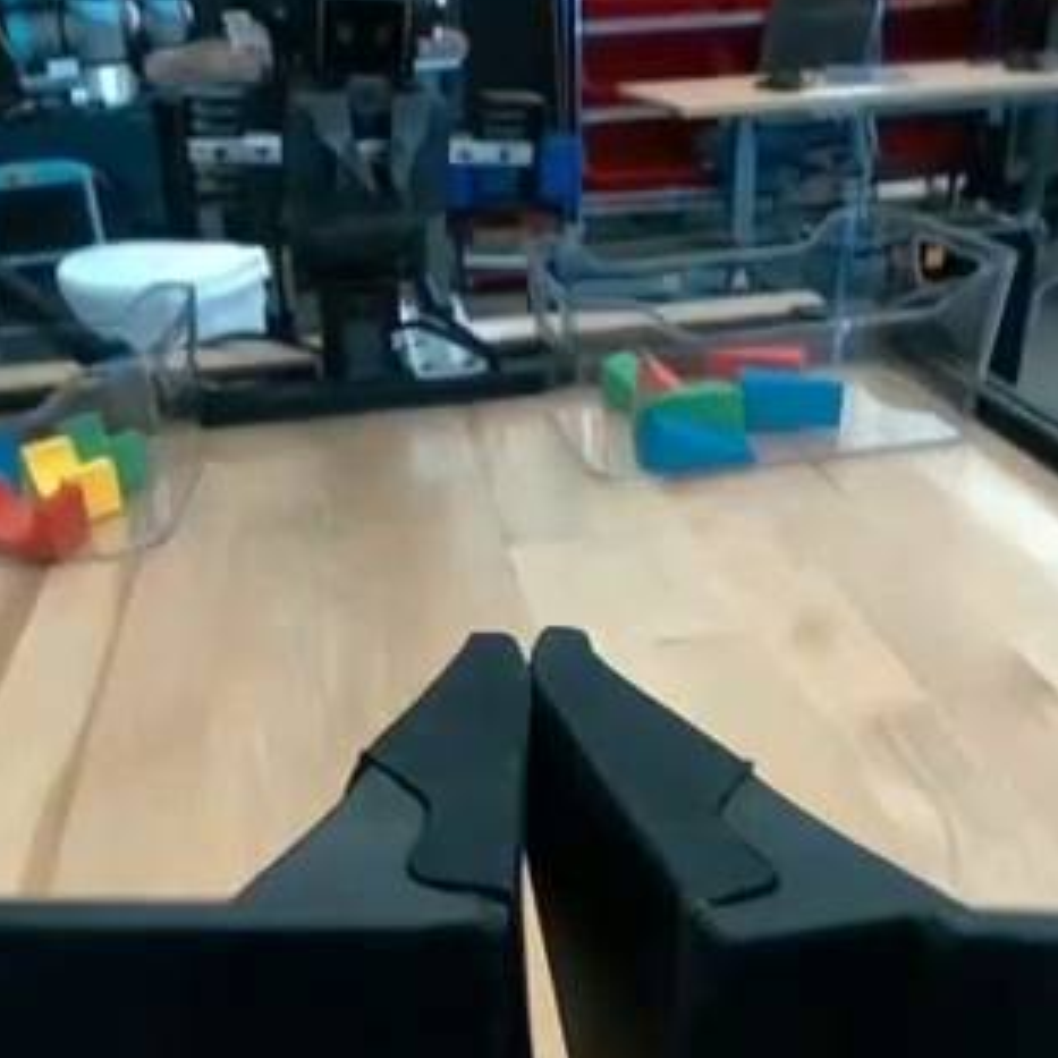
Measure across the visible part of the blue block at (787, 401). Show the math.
Real span: about 5.5 cm
Edge pixels: (746, 401), (841, 401)
Span in the image = 841 - 746 = 95 px
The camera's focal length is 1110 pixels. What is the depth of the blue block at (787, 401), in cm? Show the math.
Distance from the camera = focal length * real span / span in the image = 1110 * 5.5 / 95 = 64.3 cm
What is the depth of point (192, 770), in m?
0.42
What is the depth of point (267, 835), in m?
0.38
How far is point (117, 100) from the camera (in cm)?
260.4
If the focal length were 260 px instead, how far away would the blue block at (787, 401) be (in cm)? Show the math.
Distance from the camera = focal length * real span / span in the image = 260 * 5.5 / 95 = 15.1 cm
